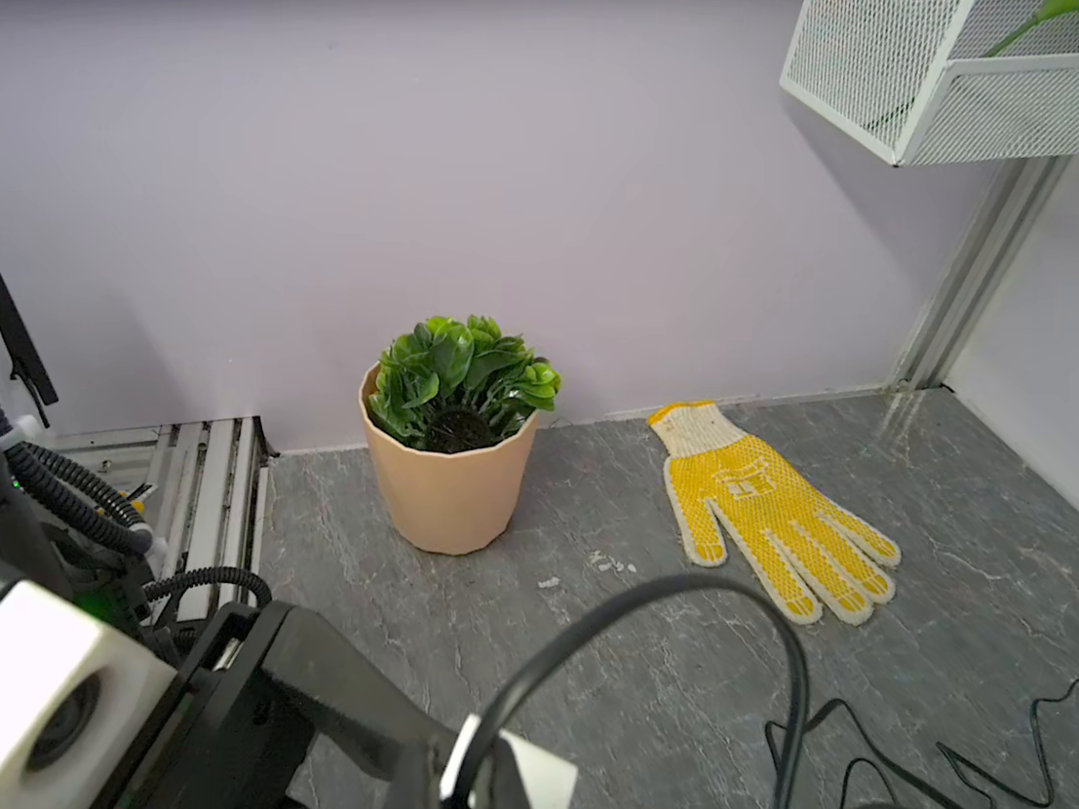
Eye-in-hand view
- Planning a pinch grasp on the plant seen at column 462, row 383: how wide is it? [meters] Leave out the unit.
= 0.119
